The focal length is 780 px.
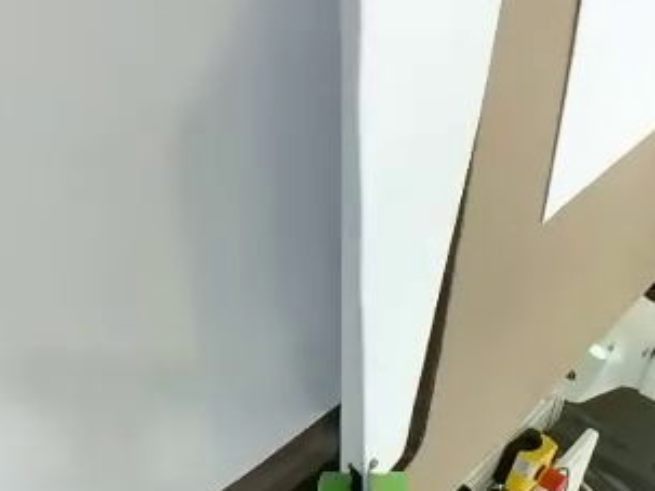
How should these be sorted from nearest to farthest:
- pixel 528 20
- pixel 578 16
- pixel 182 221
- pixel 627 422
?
pixel 182 221
pixel 528 20
pixel 578 16
pixel 627 422

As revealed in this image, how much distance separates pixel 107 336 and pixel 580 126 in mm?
311

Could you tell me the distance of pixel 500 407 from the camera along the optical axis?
542 millimetres

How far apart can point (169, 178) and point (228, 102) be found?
27 millimetres

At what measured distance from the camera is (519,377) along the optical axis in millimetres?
543

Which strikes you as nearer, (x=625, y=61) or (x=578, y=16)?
(x=578, y=16)

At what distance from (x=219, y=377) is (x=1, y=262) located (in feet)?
0.35

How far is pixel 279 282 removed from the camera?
0.889 ft

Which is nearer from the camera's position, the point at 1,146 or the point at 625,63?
the point at 1,146

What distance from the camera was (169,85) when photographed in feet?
0.64

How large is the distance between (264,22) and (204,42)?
0.02m

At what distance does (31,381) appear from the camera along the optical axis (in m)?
0.20

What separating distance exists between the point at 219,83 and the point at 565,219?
0.32m

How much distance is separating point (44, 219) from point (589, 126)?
0.34 meters

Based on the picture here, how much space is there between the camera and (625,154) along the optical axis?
0.52 metres

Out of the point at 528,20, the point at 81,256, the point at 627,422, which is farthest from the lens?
the point at 627,422

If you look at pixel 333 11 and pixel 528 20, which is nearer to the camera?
pixel 333 11

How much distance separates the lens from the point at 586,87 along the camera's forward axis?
41.2cm

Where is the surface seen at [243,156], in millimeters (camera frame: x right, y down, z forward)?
(-25, -26, 229)

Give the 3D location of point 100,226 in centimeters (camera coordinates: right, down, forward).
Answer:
(-5.9, -0.5, 19.8)

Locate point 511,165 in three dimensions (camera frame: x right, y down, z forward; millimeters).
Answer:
(91, -40, 380)

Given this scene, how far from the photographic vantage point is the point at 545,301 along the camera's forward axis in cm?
51.4

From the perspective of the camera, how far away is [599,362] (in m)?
0.96
